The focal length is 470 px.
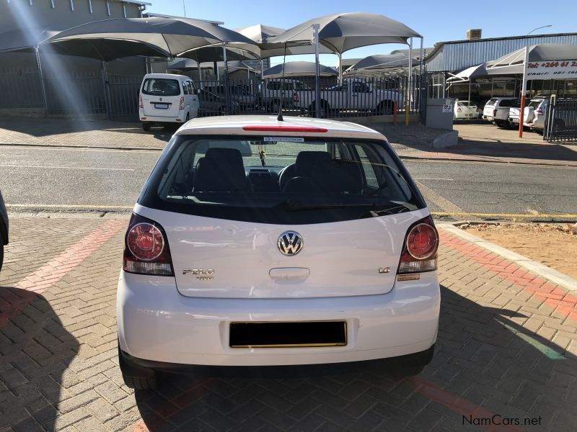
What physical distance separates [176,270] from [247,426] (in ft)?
3.14

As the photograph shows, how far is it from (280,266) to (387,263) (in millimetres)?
585

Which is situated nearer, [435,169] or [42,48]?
[435,169]

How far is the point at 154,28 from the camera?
68.0ft

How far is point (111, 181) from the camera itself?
9.49 meters

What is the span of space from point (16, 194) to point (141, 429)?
284 inches

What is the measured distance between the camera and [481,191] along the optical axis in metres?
9.55

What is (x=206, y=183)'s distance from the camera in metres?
2.74

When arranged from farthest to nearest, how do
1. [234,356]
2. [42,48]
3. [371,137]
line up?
[42,48]
[371,137]
[234,356]

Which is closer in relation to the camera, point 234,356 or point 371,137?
point 234,356

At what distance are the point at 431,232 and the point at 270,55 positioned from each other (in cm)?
3042

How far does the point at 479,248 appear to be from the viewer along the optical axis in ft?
19.2

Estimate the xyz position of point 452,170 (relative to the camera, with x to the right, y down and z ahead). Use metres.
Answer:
(4.20, -1.17, 12.12)

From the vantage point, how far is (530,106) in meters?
24.0

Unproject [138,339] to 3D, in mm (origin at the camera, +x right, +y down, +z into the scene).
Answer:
(-767, 634, 2428)

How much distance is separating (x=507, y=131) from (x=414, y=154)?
12.9 metres

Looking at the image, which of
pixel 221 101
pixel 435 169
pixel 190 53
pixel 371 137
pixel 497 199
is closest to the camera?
pixel 371 137

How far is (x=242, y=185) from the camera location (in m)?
2.73

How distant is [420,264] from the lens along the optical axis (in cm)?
264

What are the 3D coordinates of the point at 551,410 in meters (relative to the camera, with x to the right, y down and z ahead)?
(1.54, 1.14, 2.78)

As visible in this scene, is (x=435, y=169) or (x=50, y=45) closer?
(x=435, y=169)

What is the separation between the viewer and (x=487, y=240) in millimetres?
6266

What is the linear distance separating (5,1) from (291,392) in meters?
28.6
